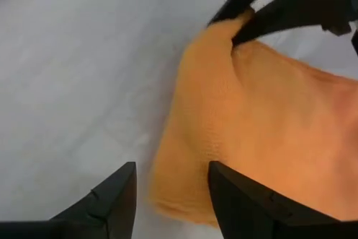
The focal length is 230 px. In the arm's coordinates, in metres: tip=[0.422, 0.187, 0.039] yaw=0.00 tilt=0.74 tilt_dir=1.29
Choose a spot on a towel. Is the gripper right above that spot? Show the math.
Towel: pixel (265, 124)
Going straight down, the gripper lands at: (156, 178)
Offset right in the picture: about 0.085 m
Offset up in the picture: about 0.044 m
Picture right, in the arm's axes = (cos(yaw), sin(yaw)) = (cos(0.00), sin(0.00)) = (1.000, 0.000)
Picture up, in the arm's axes = (-sin(yaw), cos(yaw)) = (0.000, 1.000)
Move = offset right * picture right + offset up * picture up = 0.085 * (1.000, 0.000) + 0.044 * (0.000, 1.000) = (0.085, 0.044) m
Goal = tip + move = (0.422, 0.187) + (0.085, 0.044) = (0.507, 0.231) m
Distance to move = sqrt(0.085^2 + 0.044^2) = 0.096 m
Lined up (within 0.02 m)? 0.096 >= 0.02, so no
